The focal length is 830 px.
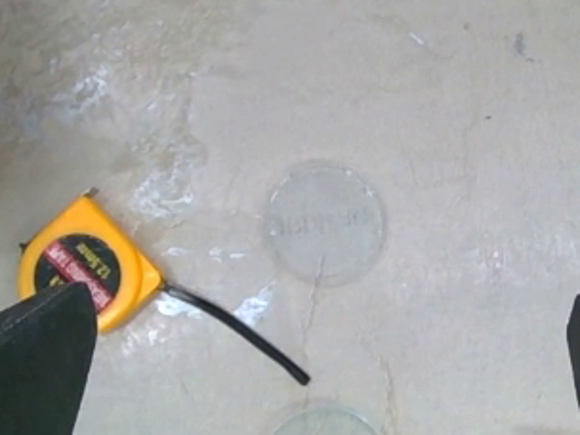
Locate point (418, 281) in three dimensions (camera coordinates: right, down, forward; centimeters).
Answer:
(6.5, 3.1, 40.8)

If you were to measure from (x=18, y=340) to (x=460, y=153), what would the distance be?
0.32m

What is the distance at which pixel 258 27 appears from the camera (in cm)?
42.1

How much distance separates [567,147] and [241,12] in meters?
0.18

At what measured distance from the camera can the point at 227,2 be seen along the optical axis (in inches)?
16.65

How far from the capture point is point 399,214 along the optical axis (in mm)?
410

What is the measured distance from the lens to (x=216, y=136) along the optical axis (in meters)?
0.42

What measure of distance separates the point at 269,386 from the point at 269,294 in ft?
0.14

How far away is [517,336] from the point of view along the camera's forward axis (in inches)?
15.87

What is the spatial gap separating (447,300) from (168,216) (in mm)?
144

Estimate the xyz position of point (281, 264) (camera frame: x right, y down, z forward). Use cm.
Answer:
(-0.3, 2.3, 41.2)

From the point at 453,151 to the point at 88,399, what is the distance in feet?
0.71

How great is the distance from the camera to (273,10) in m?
0.42

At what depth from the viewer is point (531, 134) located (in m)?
0.41

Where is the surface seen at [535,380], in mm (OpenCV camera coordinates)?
(121, 80, 401)

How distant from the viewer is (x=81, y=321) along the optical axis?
0.478ft

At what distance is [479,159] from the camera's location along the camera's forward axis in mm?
411

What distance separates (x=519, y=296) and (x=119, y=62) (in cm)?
23.4
